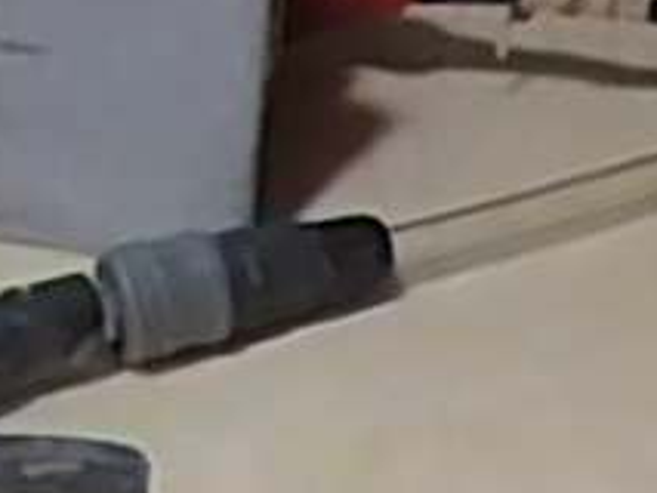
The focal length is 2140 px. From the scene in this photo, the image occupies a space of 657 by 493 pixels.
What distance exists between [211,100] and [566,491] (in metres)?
0.139

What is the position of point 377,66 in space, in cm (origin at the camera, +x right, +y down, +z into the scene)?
(1.5, -5.5, 65.0)

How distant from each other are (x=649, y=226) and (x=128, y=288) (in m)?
0.146

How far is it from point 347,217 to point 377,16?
0.405ft

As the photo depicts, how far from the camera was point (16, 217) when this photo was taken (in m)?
0.567

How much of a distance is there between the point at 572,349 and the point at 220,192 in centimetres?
9.8

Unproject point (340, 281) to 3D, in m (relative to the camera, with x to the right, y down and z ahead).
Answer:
(0.003, 0.009, 0.533)

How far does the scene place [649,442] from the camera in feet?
1.615

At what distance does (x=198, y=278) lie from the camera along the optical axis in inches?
20.35

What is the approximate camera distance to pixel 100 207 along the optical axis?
1.828 ft

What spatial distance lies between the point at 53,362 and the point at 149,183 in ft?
0.204

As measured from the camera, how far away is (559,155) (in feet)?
1.892

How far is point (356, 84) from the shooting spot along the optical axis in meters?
0.643

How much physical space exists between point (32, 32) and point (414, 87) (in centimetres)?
13.8

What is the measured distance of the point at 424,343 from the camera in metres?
0.532

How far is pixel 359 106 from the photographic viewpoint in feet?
2.080

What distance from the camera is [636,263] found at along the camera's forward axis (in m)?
0.562

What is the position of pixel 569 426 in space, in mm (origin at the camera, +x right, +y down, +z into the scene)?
(56, 42, 498)
